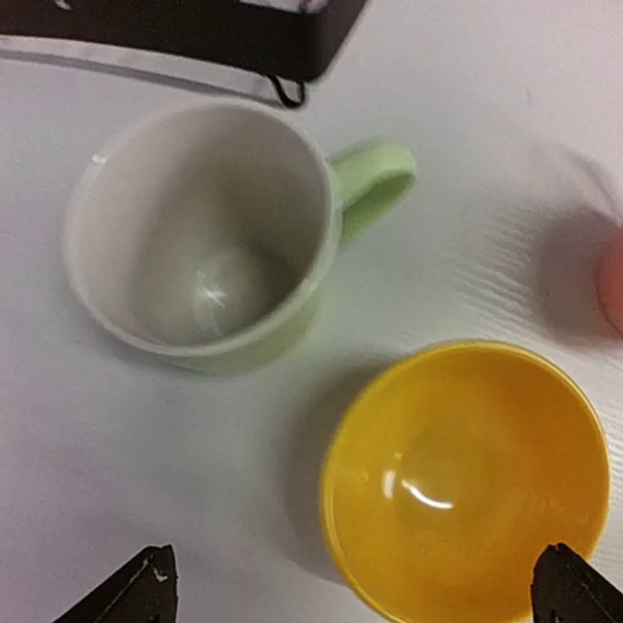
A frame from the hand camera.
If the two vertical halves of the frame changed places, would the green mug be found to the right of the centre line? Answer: Yes
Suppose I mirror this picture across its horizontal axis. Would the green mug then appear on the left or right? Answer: Left
